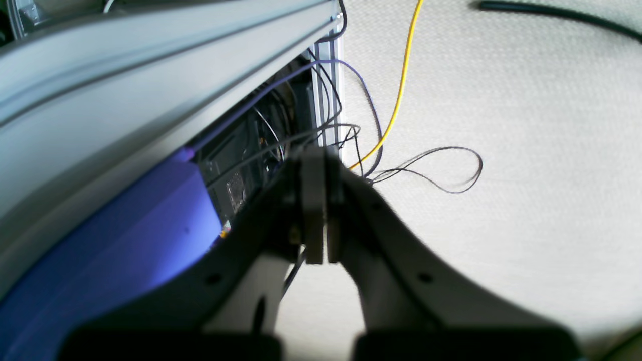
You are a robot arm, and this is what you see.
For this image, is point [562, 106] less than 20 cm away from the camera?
No.

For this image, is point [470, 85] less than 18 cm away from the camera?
No.

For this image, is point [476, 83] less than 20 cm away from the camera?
No.

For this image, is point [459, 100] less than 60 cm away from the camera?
Yes.

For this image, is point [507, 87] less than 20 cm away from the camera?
No.

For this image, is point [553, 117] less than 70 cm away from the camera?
Yes.

